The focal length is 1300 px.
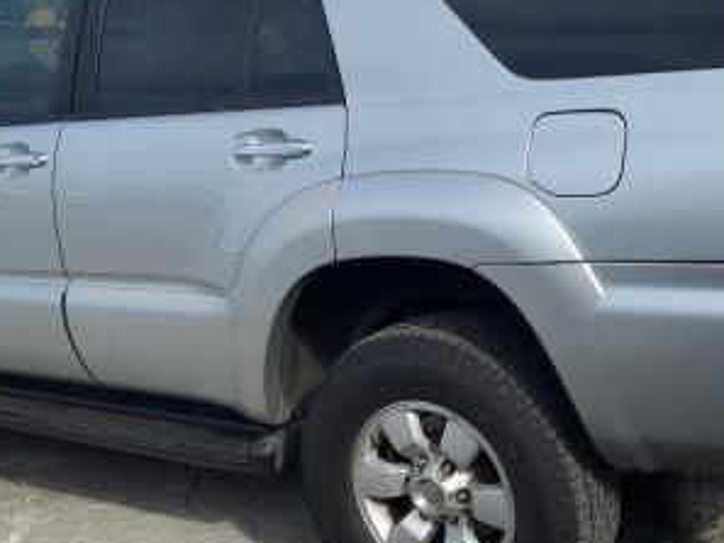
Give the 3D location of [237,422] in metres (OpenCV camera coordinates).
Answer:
(-0.35, 0.42, 3.69)

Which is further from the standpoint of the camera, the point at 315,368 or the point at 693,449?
the point at 315,368

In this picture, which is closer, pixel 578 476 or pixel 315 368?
pixel 578 476

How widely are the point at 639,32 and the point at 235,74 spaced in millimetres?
1173

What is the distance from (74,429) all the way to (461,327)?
4.49 feet

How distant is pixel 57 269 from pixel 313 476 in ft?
3.50

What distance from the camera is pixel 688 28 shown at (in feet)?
9.09

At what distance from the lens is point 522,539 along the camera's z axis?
3.09 m

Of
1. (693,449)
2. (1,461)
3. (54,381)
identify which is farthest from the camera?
(1,461)

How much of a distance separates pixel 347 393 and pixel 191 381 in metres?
0.60

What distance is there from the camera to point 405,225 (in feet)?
10.1

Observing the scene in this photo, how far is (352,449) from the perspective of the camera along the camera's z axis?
130 inches

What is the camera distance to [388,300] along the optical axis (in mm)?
3460

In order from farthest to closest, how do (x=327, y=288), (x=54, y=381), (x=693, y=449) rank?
(x=54, y=381)
(x=327, y=288)
(x=693, y=449)

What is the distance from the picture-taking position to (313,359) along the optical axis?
362cm

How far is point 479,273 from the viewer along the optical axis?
2999 millimetres

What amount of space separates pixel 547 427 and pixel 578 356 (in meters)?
0.21

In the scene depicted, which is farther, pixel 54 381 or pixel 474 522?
pixel 54 381

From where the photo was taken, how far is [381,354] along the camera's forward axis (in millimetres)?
3191

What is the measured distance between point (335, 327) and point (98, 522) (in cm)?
122

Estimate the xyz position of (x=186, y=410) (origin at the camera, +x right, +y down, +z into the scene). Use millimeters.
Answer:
(-509, 402, 3810)

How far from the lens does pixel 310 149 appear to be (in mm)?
3273

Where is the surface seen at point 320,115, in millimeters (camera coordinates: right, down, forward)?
(-105, -396, 3278)
